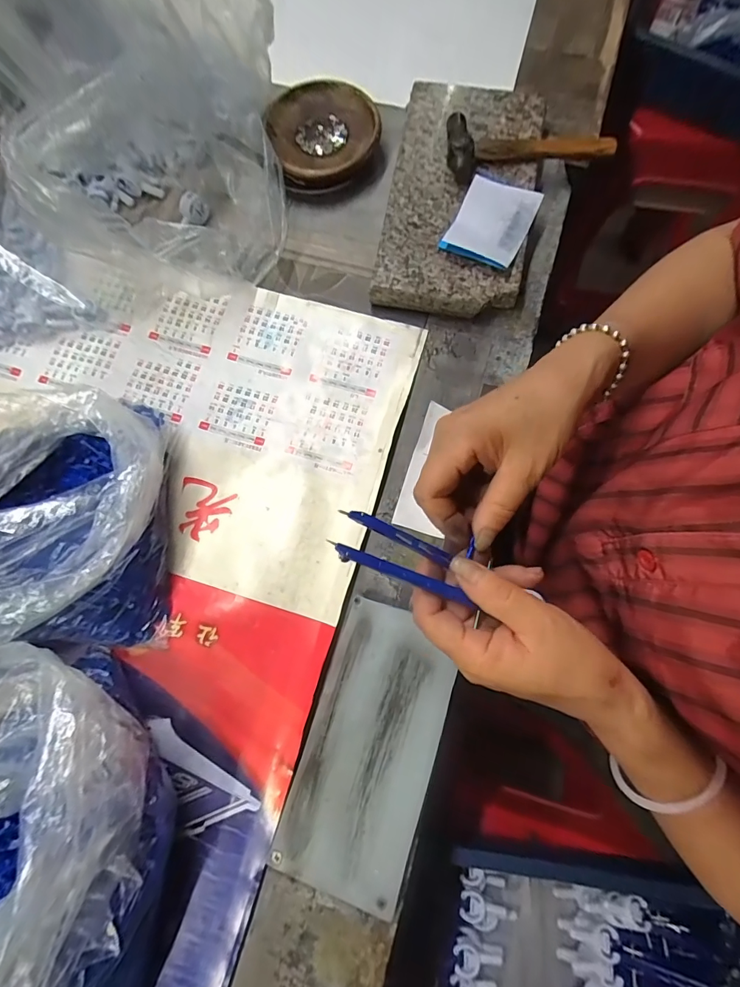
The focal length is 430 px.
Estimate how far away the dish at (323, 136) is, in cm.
42.7
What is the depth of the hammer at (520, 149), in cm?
39.6
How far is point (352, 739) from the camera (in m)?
0.310
